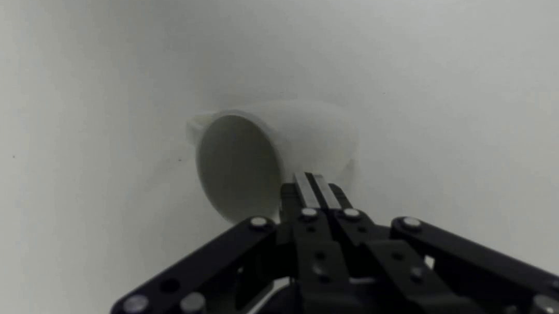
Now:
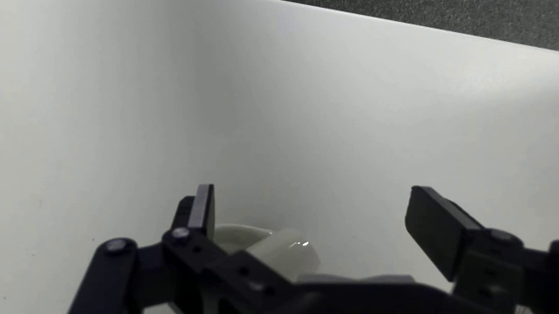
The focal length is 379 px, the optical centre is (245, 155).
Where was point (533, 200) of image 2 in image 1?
out of view
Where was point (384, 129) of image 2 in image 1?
[390, 4]
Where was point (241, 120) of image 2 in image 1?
[165, 2]
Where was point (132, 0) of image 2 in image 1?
out of view
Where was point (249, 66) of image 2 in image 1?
out of view
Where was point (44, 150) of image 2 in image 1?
out of view
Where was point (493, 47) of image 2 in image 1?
out of view
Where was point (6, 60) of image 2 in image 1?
out of view
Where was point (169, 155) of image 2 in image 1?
[77, 52]
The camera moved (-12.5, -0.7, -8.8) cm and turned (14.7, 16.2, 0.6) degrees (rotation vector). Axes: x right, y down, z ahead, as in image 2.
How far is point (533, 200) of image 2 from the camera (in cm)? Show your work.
Match in image 1: out of view, so can't triangulate
Depth by eye ≈ 49.0 cm
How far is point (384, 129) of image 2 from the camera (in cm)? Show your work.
Match in image 1: (390, 4)
Lens distortion: small
With the camera's turn undone = (390, 4) rotated by (-14.7, -16.2, -0.6) degrees = (270, 114)
Parallax in x = 270 - 384 = -114 px
Pixels from centre = 270 - 245 = 25 px
Depth = (focal length · move right - pixels from centre · move ahead) / parallax = (379 · (-12.5) - 25 · (-8.8)) / (-114) = (-4737.5 - (-220)) / (-114) = -4517.5 / (-114) = 39.6 cm
